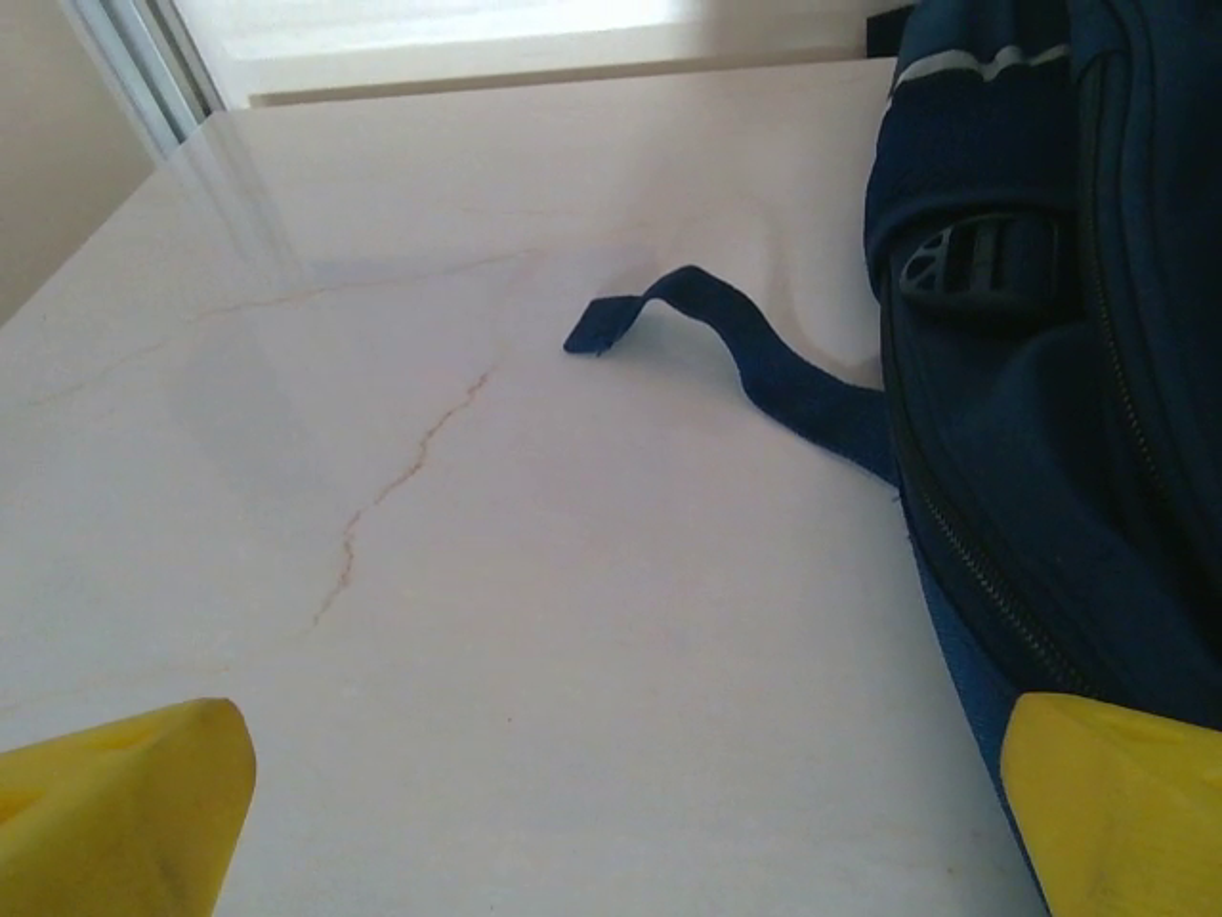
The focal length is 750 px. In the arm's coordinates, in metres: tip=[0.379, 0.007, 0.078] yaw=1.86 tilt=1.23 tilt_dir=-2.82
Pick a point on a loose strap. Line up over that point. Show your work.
Loose strap: pixel (764, 363)
Going straight down, the gripper lands at: (660, 879)
Gap right in the image ≈ 0.037 m
Gap up in the image ≈ 0.134 m
Image right, in the arm's axes = (cos(yaw), sin(yaw)) = (cos(1.86), sin(1.86)) = (-0.285, 0.958)
Image up, in the arm's axes = (-sin(yaw), cos(yaw)) = (-0.958, -0.285)
Move = gap right × image right + gap up × image up = 0.037 × (-0.285, 0.958) + 0.134 × (-0.958, -0.285) = (-0.139, -0.003) m
New position = tip + move = (0.379, 0.007) + (-0.139, -0.003) = (0.240, 0.004) m
Distance to move = √((-0.139)² + (-0.003)²) = 0.139 m
Already lined up (within 0.02 m)? 0.139 ≥ 0.02, so no
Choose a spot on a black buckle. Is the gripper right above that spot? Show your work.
Black buckle: pixel (974, 258)
Going straight down, the gripper lands at: (660, 879)
Gap right in the image ≈ 0.086 m
Gap up in the image ≈ 0.125 m
Image right, in the arm's axes = (cos(yaw), sin(yaw)) = (cos(1.86), sin(1.86)) = (-0.285, 0.958)
Image up, in the arm's axes = (-sin(yaw), cos(yaw)) = (-0.958, -0.285)
Move = gap right × image right + gap up × image up = 0.086 × (-0.285, 0.958) + 0.125 × (-0.958, -0.285) = (-0.144, 0.047) m
New position = tip + move = (0.379, 0.007) + (-0.144, 0.047) = (0.235, 0.054) m
Distance to move = √((-0.144)² + 0.047²) = 0.151 m
Lined up (within 0.02 m)? 0.151 ≥ 0.02, so no
